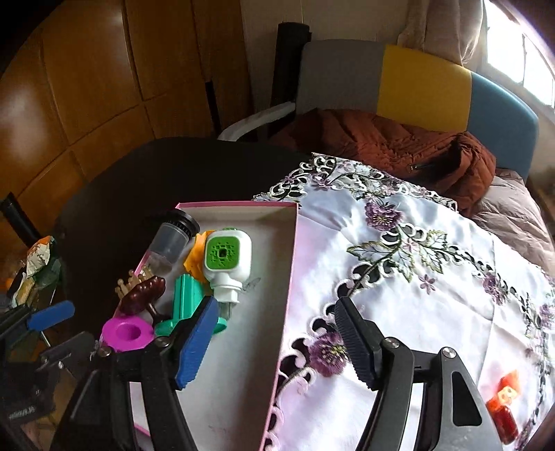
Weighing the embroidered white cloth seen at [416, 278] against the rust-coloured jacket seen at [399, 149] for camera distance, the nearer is the embroidered white cloth.
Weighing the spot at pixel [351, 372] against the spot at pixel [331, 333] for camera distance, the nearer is the spot at pixel [351, 372].
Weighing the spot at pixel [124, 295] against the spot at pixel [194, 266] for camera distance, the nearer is the spot at pixel [124, 295].
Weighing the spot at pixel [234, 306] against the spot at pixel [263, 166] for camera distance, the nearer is the spot at pixel [234, 306].
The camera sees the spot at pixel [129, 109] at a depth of 0.623 metres.
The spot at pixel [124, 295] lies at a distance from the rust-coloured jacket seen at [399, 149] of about 0.695 metres.
